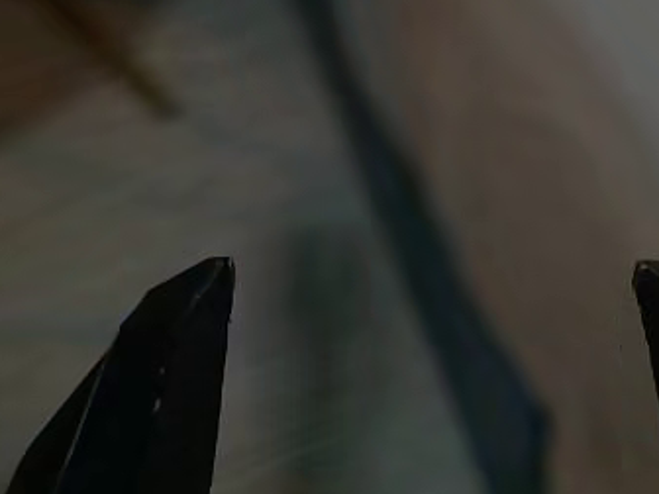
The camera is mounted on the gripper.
Where along the depth axis is the spot at pixel (175, 130), counting from the camera (m)? Reply in plain English. Its depth is about 0.853 meters.
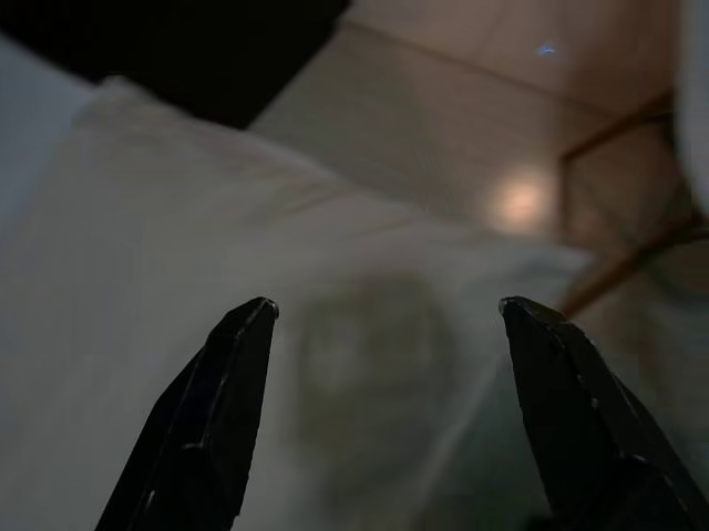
Where along the depth axis is the spot at pixel (534, 118), counting from the camera (m)? Reply in plain English. Its depth is about 0.866 meters.
